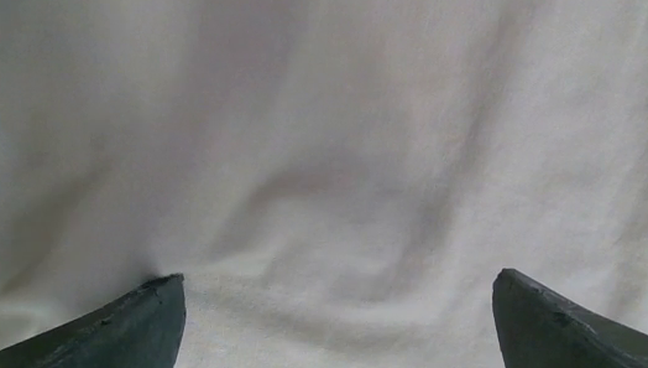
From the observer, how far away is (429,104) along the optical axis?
0.518 ft

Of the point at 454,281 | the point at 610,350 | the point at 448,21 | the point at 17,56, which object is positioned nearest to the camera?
the point at 610,350

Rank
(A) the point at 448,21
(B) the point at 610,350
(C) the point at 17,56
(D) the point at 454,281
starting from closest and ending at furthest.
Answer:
(B) the point at 610,350
(C) the point at 17,56
(A) the point at 448,21
(D) the point at 454,281

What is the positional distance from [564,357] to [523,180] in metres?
0.088

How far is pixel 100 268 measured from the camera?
0.146 meters

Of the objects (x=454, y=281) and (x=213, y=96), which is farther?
(x=454, y=281)

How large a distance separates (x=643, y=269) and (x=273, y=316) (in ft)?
0.492

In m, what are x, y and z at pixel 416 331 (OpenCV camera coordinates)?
(0.032, 0.052, 0.183)

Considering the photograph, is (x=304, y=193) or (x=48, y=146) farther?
(x=304, y=193)

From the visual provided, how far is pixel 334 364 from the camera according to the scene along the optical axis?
0.178 meters

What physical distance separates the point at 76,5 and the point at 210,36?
0.031 meters

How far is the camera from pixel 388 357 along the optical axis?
18.4 cm

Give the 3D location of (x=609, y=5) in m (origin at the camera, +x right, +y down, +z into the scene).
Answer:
(0.089, -0.055, 0.164)

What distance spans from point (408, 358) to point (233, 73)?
11.5 cm

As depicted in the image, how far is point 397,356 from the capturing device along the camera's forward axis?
0.184 m

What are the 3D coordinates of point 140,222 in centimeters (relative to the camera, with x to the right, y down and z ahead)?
(-4.9, 1.0, 14.5)

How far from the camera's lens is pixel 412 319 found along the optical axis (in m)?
0.181

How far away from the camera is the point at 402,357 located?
0.608 ft

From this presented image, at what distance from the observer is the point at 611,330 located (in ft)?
0.312

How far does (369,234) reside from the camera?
0.166m

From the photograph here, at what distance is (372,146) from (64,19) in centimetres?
8.5

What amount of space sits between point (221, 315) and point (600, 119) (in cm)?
13.9

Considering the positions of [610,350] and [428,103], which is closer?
[610,350]
